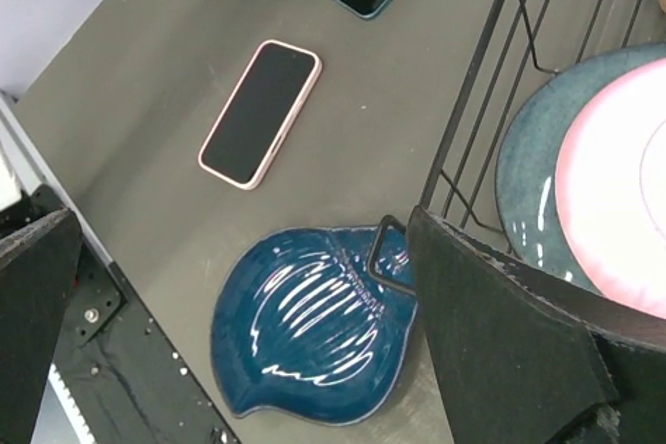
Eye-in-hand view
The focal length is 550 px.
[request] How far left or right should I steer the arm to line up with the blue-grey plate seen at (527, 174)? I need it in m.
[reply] right by 0.196 m
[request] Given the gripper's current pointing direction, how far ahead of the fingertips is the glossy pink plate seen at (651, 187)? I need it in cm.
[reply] ~11.2 cm
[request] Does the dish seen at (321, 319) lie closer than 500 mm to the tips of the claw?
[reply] yes
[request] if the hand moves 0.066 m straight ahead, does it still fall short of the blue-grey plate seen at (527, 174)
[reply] yes
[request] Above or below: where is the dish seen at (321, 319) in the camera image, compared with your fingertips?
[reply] below
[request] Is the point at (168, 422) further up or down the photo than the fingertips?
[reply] down
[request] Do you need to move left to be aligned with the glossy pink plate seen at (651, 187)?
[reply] no
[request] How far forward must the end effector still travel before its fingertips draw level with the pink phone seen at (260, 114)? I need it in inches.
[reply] ~11.7 in
